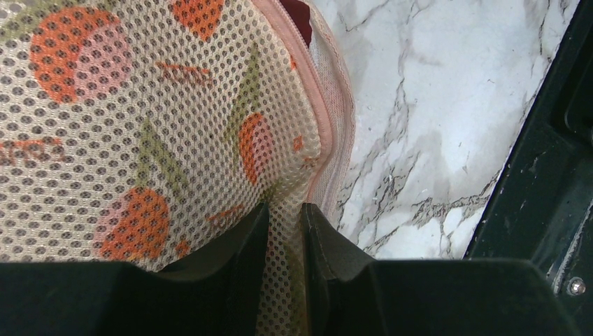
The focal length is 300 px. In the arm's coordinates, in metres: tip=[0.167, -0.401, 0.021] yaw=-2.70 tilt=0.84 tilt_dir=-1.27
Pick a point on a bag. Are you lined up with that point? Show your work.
Bag: pixel (177, 111)
Going straight down, the gripper lands at: (284, 209)
Gap right in the image ≈ -0.043 m
Gap up in the image ≈ 0.042 m
Image right, in the arm's axes = (cos(yaw), sin(yaw)) = (cos(-2.70), sin(-2.70)) = (-0.904, -0.427)
Image up, in the arm's axes = (-sin(yaw), cos(yaw)) = (0.427, -0.904)
Move = gap right × image right + gap up × image up = -0.043 × (-0.904, -0.427) + 0.042 × (0.427, -0.904) = (0.057, -0.020) m
Target = tip + move = (0.167, -0.401) + (0.057, -0.020) = (0.224, -0.421) m
Length of the move = √(0.057² + (-0.020)²) = 0.060 m
Lined up (within 0.02 m)? 0.060 ≥ 0.02, so no
